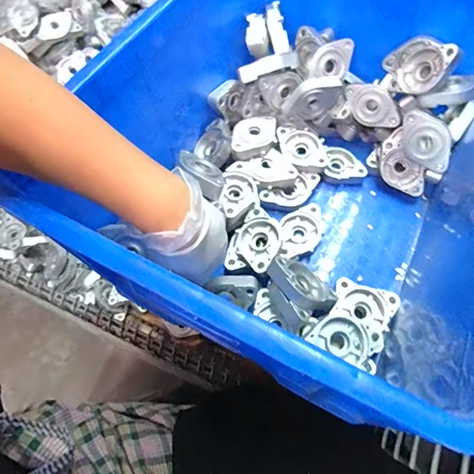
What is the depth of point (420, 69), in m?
0.51
